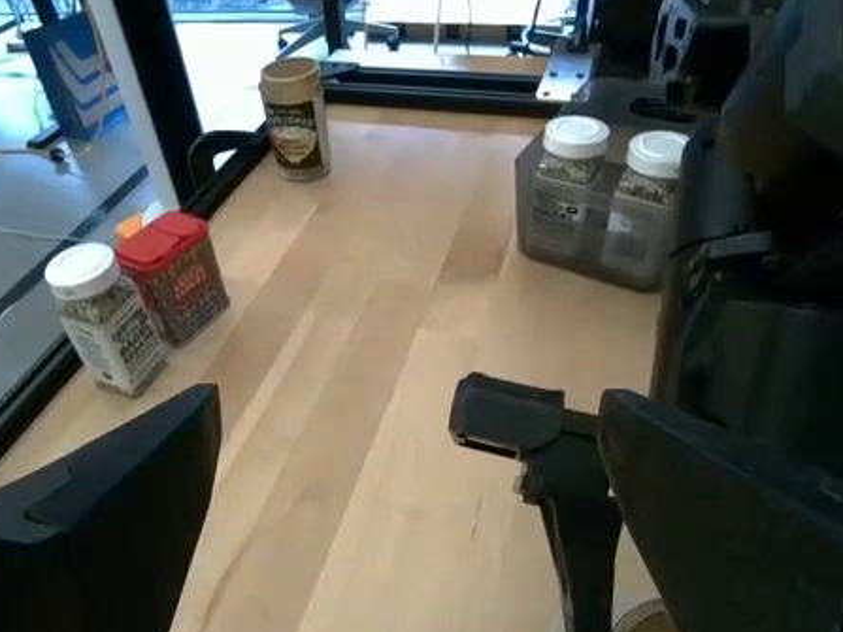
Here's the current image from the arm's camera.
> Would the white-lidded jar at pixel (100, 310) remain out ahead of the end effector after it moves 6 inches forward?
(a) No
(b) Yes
(b)
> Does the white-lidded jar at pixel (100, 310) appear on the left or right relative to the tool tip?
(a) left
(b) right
(a)
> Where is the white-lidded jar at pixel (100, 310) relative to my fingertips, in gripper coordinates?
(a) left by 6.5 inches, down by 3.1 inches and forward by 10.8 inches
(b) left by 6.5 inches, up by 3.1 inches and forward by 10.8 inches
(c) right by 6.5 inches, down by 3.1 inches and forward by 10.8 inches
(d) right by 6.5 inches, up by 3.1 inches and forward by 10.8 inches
(a)
